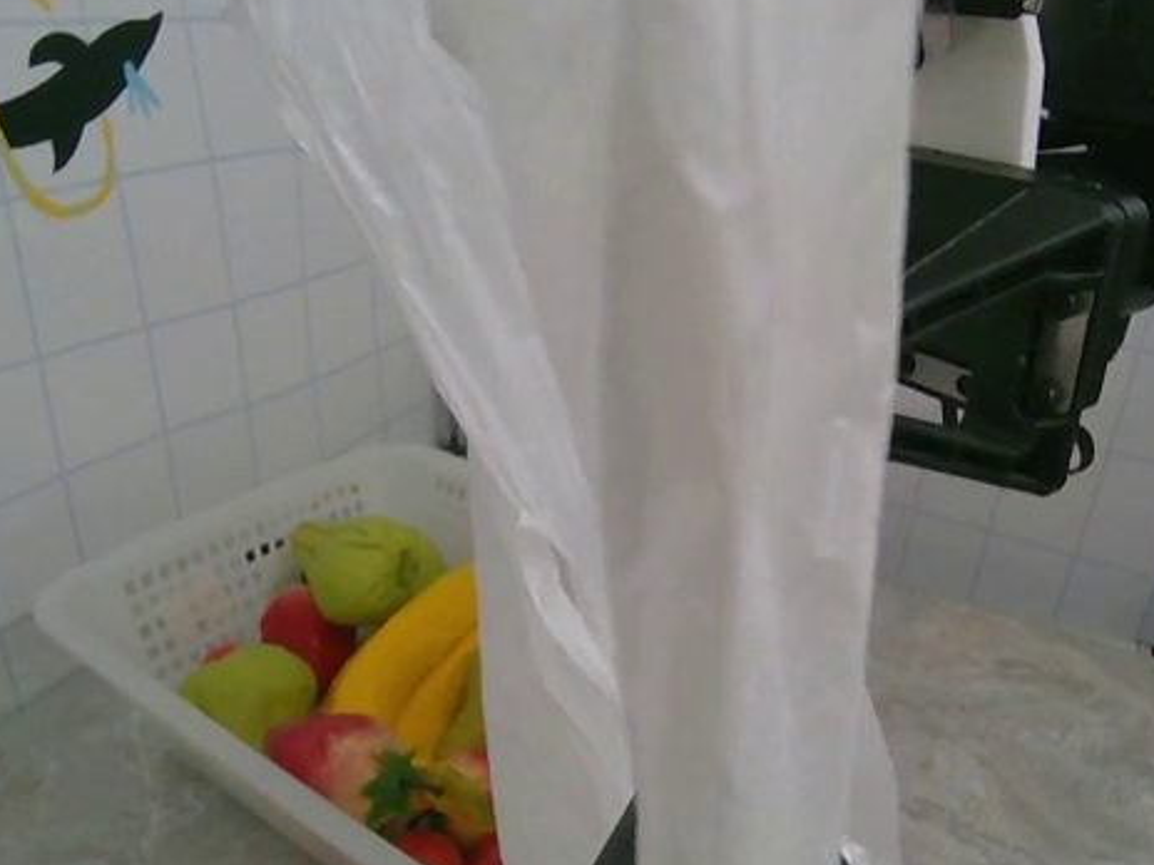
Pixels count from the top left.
Looking through the camera, the red strawberry near (x=344, y=756) is about 42.0 cm away.
The estimated length of the red strawberry near (x=344, y=756) is 6.2 cm.
